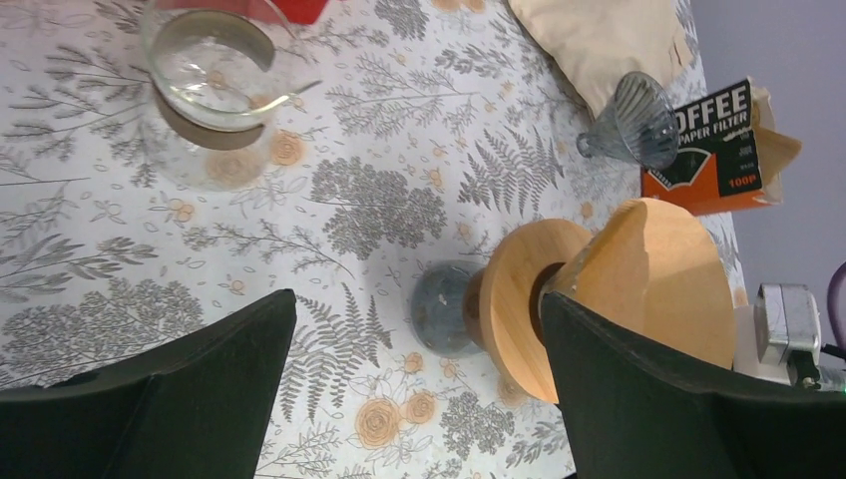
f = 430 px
Operator: fingertips to the round wooden collar near (x=545, y=243), forward component along the gripper's axis only in cm?
Robot: That'd be 9.9 cm.
